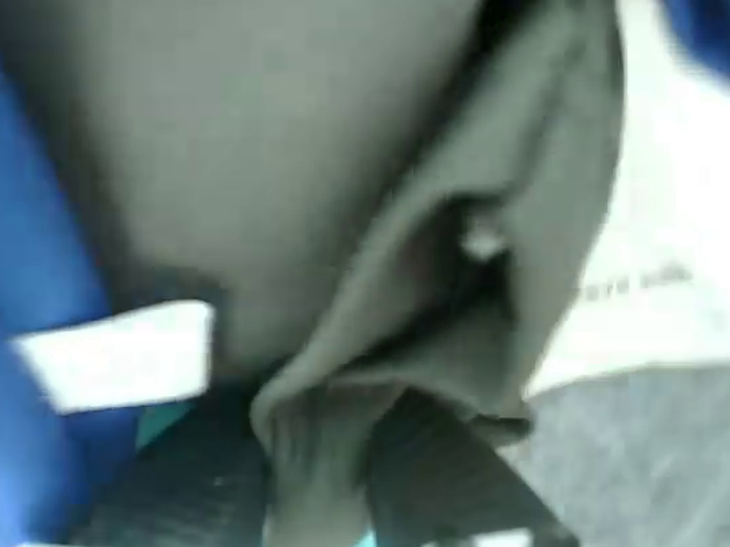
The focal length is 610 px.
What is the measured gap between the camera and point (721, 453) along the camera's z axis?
0.537ft

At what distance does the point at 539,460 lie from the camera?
16.2 cm

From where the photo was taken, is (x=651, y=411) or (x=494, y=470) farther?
(x=651, y=411)

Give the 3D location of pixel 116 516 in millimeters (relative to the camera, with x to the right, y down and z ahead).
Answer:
(-34, 33, 83)

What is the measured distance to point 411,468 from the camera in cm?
9.5

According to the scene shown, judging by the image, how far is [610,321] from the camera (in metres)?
0.149

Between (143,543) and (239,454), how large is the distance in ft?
0.069

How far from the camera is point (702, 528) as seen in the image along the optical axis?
0.561 ft

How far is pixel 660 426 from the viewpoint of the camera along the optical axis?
0.526ft

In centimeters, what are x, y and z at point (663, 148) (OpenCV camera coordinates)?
(6.1, -2.5, 12.6)

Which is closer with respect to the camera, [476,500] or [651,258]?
[476,500]

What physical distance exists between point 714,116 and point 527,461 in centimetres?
9.3

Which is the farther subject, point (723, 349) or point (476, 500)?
point (723, 349)

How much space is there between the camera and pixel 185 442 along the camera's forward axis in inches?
3.92

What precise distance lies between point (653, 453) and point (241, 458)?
0.385 feet

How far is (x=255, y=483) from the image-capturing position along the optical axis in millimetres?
96

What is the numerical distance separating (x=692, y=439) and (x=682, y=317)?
37 millimetres
